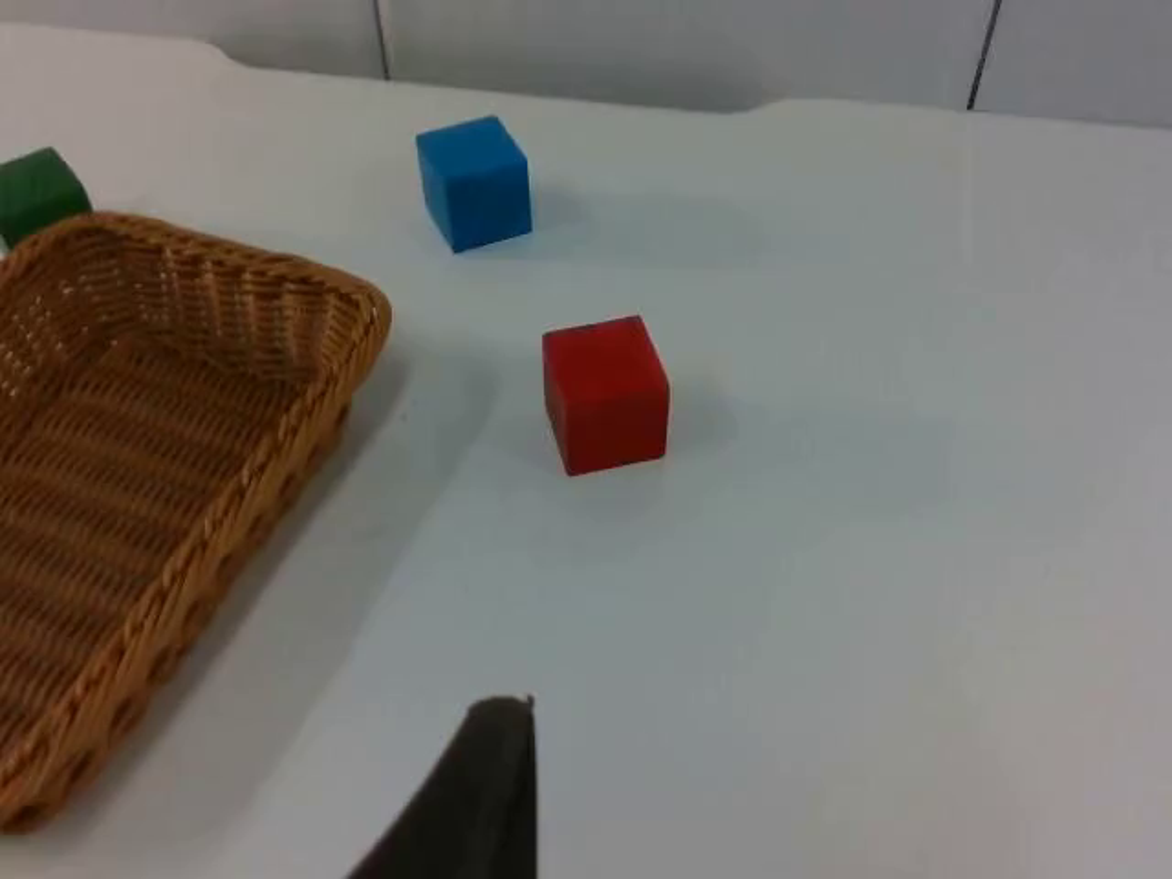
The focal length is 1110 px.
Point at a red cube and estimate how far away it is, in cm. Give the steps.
Pixel: (608, 394)
Endpoints: (593, 325), (621, 463)
Size in the image = sqrt((621 - 593)**2 + (463 - 325)**2) = 141 px
Real size ~ 6.6 cm
Depth = focal length * real size / size in the image = 1110 * 6.6 / 141 = 52.0 cm
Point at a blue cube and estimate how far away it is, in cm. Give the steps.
Pixel: (473, 169)
Endpoints: (461, 123), (491, 242)
Size in the image = sqrt((491 - 461)**2 + (242 - 123)**2) = 123 px
Real size ~ 6.8 cm
Depth = focal length * real size / size in the image = 1110 * 6.8 / 123 = 61.4 cm
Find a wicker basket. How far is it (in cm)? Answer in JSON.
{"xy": [180, 367], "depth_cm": 56.8}
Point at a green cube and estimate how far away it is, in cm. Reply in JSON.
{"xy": [43, 191], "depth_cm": 59.8}
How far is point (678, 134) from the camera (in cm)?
72.0
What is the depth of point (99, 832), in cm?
41.1
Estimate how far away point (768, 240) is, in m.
0.644
